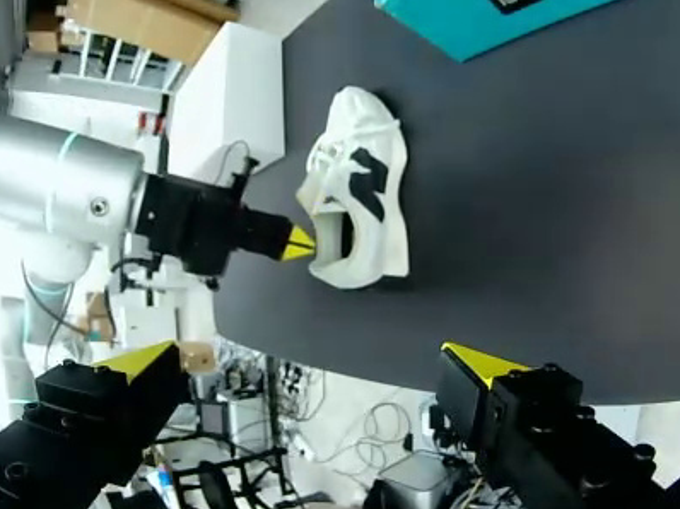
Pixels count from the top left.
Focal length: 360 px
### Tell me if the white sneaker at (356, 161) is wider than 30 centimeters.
no

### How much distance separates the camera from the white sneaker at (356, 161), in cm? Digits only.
45.4

